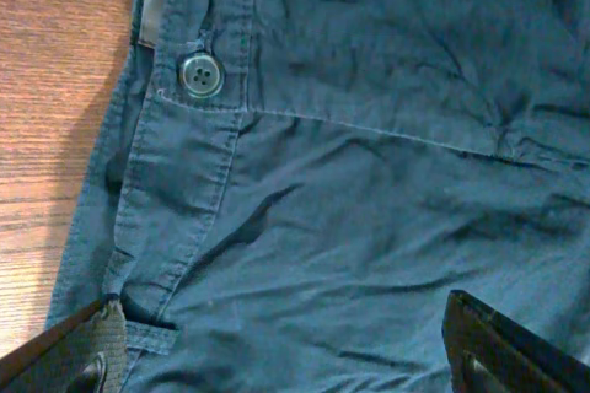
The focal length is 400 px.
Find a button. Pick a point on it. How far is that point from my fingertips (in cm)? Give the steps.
Where the fingertips would meet: at (284, 313), depth ~ 9.5 cm
Button: at (200, 71), depth ~ 17.3 cm
Ahead = object depth - fingertip depth = 17.3 - 9.5 = 7.8 cm
Right of the fingertips ~ -3.7 cm
Down from the fingertips ~ -7.7 cm
Straight-line distance = sqrt(ahead**2 + right**2 + down**2) = sqrt(7.8**2 + (-3.7)**2 + (-7.7)**2) = 11.6 cm
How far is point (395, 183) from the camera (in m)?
0.212
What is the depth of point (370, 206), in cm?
21.0
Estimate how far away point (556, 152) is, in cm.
23.7
